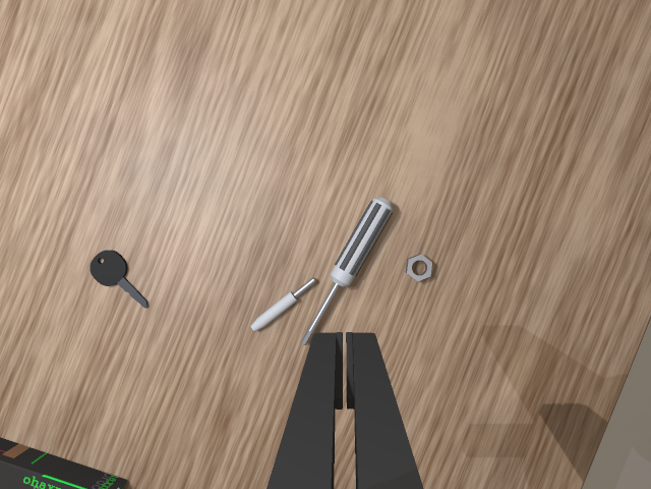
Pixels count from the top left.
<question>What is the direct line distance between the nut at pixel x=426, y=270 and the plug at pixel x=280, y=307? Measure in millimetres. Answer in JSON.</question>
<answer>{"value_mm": 101}</answer>
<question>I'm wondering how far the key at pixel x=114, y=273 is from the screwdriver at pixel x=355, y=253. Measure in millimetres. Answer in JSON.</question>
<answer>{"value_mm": 164}</answer>
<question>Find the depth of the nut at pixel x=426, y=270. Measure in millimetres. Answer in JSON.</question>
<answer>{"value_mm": 329}</answer>
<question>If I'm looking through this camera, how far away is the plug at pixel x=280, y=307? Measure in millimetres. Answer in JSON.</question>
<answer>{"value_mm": 333}</answer>
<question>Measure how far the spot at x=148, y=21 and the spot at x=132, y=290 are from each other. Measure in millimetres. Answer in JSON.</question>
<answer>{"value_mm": 183}</answer>
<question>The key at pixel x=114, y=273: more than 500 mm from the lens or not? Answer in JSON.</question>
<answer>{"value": false}</answer>
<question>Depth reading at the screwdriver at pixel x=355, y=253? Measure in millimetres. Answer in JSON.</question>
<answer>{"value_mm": 322}</answer>
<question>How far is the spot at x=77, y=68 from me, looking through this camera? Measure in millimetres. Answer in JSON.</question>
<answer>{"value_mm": 344}</answer>
